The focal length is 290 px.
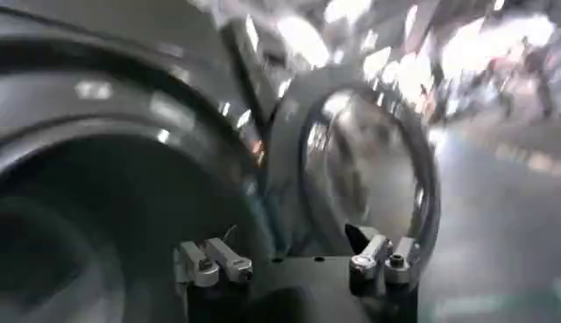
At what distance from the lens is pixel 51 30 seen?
10.40 inches

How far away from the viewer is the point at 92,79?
299 millimetres

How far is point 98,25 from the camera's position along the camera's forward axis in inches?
12.02

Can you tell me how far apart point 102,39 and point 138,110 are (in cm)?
8.0

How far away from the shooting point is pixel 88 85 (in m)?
0.296

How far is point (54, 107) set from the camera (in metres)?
0.269

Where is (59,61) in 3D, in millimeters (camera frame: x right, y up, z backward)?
(-208, 97, -268)

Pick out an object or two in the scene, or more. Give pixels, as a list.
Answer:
- dryer door (368, 166)

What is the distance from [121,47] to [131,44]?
1.7 cm

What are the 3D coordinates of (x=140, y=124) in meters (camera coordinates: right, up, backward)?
(-0.156, 0.046, -0.320)

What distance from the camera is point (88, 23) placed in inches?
11.64

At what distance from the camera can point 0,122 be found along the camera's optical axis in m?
0.236

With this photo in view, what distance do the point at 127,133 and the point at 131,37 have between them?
0.391 ft

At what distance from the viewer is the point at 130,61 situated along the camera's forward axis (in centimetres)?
31.7
